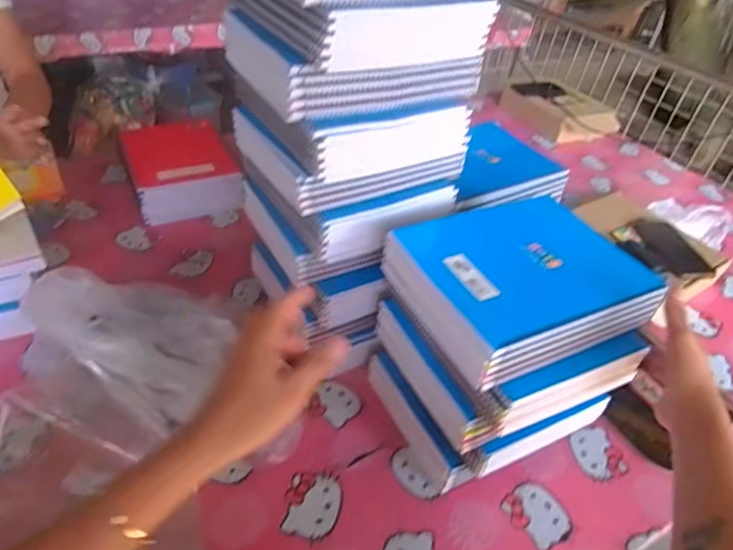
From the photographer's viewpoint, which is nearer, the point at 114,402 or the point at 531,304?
the point at 531,304

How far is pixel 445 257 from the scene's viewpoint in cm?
58.2

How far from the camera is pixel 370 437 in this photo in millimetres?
728

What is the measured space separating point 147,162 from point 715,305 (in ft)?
3.994

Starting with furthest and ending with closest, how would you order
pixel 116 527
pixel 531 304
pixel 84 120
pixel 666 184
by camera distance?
1. pixel 84 120
2. pixel 666 184
3. pixel 531 304
4. pixel 116 527

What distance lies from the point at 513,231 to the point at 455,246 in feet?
0.286

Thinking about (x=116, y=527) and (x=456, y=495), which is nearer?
(x=116, y=527)

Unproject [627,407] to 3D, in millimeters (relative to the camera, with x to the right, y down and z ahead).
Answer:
(403, 205, 796)

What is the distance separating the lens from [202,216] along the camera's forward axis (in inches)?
42.71

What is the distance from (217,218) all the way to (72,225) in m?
0.273

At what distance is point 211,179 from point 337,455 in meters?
0.642

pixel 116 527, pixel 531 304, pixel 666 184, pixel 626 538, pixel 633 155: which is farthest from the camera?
pixel 633 155

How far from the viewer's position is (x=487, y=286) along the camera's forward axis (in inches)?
21.72

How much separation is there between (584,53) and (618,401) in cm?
138.2

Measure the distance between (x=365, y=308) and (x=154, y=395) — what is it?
0.963 ft

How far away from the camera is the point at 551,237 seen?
0.631 meters

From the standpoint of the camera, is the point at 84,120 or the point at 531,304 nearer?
the point at 531,304

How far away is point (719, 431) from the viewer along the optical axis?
422 millimetres

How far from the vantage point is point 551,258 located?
599mm

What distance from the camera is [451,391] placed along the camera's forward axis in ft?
1.887

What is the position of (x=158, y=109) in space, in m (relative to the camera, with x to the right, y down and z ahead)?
(-0.971, -0.774, 2.407)

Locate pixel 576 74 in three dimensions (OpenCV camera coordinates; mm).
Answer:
(731, -696, 1793)

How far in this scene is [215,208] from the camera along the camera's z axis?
109.1cm
